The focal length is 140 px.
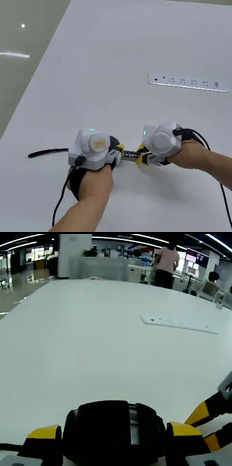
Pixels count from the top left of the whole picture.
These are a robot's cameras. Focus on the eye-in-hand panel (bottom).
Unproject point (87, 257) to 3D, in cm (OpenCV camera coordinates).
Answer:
(-20.4, -65.0, 82.9)

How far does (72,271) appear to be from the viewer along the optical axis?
2.740 feet

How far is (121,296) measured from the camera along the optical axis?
56.3cm

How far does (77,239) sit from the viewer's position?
4039 millimetres

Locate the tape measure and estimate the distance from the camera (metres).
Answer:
(113,438), 0.068 metres

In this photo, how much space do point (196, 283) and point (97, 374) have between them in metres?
3.40

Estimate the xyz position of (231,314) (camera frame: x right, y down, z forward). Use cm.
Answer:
(89.6, -29.4, 81.5)

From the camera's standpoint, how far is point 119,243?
4.82 meters

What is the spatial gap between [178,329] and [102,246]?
20.603 ft

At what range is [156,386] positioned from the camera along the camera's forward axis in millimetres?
212

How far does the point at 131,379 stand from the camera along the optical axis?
21.9 cm

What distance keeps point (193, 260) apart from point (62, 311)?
400.3 centimetres

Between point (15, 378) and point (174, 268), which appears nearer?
point (15, 378)

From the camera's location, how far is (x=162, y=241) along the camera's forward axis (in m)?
4.54

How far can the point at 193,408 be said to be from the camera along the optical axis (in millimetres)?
182

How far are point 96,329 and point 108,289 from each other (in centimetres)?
40.4

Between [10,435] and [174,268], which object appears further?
[174,268]
